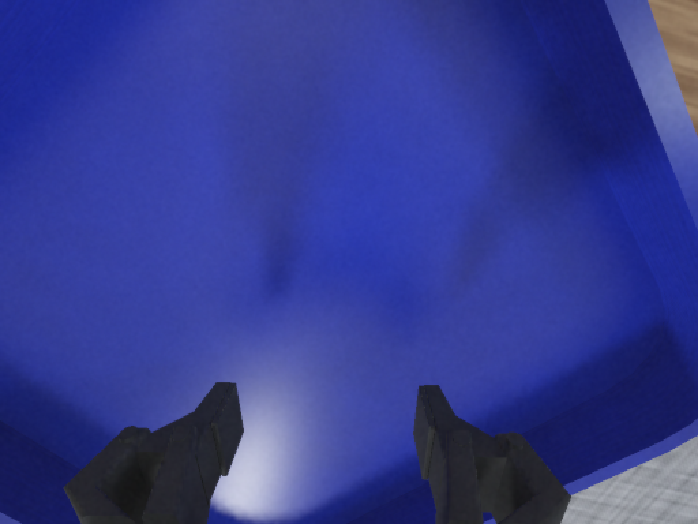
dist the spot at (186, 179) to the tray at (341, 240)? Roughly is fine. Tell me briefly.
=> Approximately 6 centimeters.
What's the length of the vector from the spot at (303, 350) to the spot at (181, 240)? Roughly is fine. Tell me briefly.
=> 7 centimeters
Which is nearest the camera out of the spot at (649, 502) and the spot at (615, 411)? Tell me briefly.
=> The spot at (615, 411) is closest.
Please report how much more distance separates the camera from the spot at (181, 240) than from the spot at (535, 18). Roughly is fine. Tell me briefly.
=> 3 centimeters.
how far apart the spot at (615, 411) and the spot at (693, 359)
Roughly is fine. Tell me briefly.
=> About 4 centimeters apart.
